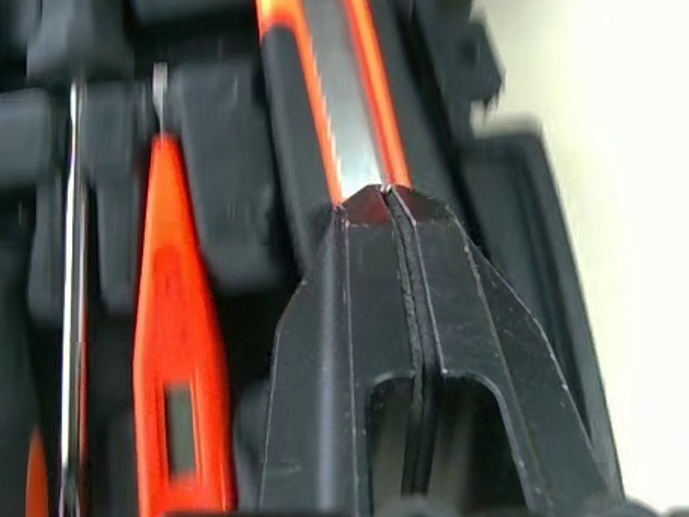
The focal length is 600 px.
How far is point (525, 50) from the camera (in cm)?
15.9
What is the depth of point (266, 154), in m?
0.12
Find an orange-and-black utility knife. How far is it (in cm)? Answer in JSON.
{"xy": [324, 83], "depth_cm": 12.2}
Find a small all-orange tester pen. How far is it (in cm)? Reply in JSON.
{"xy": [175, 339], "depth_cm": 11.2}
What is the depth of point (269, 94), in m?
0.13
